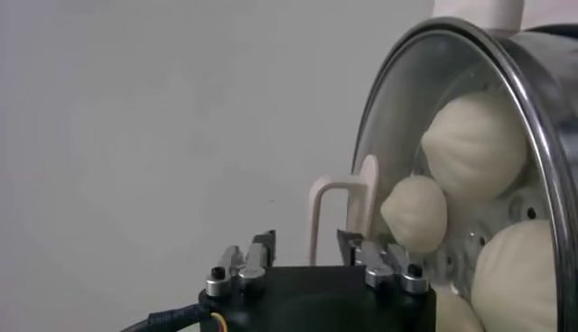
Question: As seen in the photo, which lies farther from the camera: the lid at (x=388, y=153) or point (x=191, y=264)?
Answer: point (x=191, y=264)

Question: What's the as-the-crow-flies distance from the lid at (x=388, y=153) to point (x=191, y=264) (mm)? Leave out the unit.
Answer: 451

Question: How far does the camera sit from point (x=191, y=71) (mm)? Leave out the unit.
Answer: 523

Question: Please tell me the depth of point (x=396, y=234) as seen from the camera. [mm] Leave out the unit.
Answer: 293

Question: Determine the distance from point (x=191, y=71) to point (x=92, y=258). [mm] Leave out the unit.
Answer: 410

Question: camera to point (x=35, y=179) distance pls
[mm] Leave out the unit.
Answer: 548

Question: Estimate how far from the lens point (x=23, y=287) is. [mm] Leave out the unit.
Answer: 576

